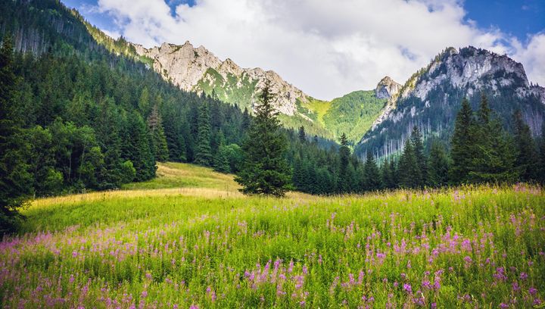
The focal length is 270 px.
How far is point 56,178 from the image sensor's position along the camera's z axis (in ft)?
130

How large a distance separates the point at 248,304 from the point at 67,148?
182 feet

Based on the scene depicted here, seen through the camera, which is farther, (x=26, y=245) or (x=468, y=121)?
(x=468, y=121)

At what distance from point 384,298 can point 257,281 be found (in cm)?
179

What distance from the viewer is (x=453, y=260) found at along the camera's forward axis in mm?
4219

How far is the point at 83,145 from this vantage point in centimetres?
4678

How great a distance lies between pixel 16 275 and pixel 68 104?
3068 inches

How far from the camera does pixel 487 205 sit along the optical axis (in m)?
6.39

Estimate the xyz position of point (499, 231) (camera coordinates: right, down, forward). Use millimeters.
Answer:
(3989, 1352, 4773)

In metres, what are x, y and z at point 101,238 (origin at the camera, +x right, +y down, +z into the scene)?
(-4.93, 2.41, 7.80)

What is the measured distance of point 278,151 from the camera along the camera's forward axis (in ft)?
75.8

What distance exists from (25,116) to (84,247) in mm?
62149

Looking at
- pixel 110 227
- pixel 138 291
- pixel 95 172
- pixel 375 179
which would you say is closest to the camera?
pixel 138 291

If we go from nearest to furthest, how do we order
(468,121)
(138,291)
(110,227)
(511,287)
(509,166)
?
1. (511,287)
2. (138,291)
3. (110,227)
4. (509,166)
5. (468,121)

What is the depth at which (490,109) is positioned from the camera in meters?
37.1

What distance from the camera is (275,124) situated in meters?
24.5

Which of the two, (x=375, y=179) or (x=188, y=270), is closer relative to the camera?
(x=188, y=270)

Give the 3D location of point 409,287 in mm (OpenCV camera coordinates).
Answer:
(1776, 1726, 3525)

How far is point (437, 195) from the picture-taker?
8234mm

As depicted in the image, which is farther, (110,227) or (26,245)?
(110,227)

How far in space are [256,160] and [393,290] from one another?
813 inches

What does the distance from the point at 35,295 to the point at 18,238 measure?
322 inches

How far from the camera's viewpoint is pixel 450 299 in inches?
128
